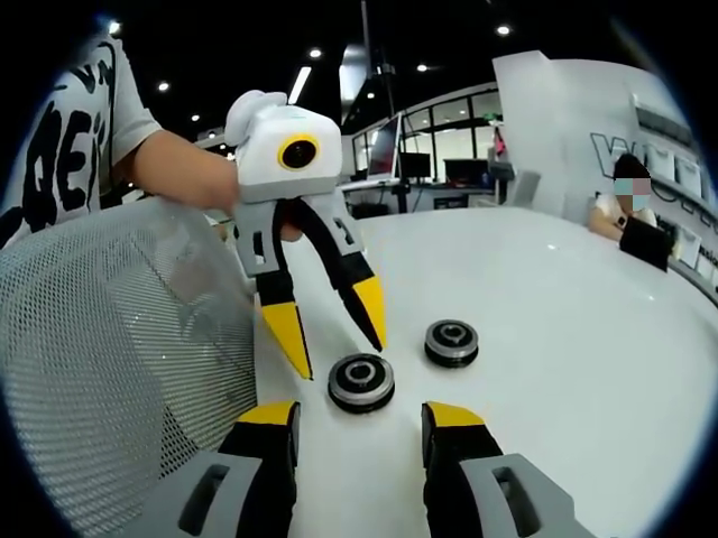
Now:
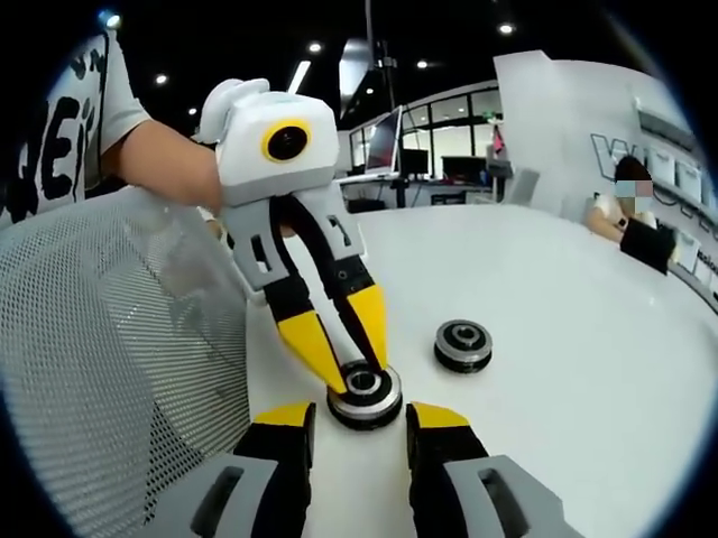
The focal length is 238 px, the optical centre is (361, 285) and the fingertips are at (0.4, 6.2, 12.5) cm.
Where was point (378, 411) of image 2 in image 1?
[373, 397]
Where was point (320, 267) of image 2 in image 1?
[327, 262]
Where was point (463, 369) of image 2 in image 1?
[451, 364]
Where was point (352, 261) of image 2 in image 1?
[355, 257]
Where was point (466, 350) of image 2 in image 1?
[453, 346]
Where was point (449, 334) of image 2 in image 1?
[437, 333]
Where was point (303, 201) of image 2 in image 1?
[312, 204]
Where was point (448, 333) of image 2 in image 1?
[436, 332]
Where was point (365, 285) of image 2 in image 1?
[367, 276]
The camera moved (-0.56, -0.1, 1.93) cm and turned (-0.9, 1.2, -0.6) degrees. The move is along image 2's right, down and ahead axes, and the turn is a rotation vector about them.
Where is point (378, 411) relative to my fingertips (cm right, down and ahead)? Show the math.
In image 1: (373, 397)
Lens distortion: too large to triangulate
Depth by eye ~ 10.8 cm
Right of the camera ~ 0.9 cm
Down from the camera ~ 6.4 cm
Offset = (right, down, depth) - fingertips = (0.9, 6.4, 10.8) - (0.4, 6.2, 12.5) = (0.5, 0.2, -1.7) cm
Between the fingers? yes
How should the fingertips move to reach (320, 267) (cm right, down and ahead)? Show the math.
In image 1: (327, 262)
Lens distortion: small
With the camera's turn undone = (327, 262) rotated by (0.9, -1.2, 0.6) degrees = (322, 258)
Disparity in y = 258 - 267 = -9 px, too small to triangulate
Depth by eye ~ 14.5 cm
Right of the camera = (x - centre x) * depth / focal length = (320 - 361) * 14.5 / 238 = -2.5 cm
Down from the camera = (y - centre y) * depth / focal length = (267 - 285) * 14.5 / 238 = -1.1 cm
Offset = (right, down, depth) - fingertips = (-2.5, -1.1, 14.5) - (0.4, 6.2, 12.5) = (-2.9, -7.3, 2.0) cm
Between the fingers? no
